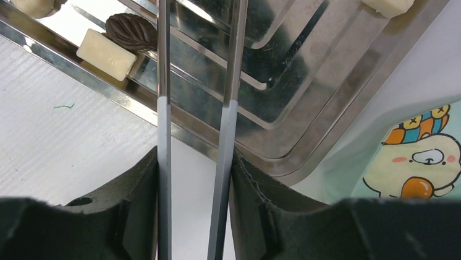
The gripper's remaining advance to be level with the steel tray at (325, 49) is 8 cm.
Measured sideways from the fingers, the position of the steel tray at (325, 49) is 9 cm to the right.
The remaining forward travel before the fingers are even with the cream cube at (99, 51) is 7 cm.
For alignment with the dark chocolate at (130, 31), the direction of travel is left.
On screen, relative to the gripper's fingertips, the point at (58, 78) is higher.
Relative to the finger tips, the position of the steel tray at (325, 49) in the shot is higher.
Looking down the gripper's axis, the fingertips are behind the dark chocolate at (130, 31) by 8 cm.
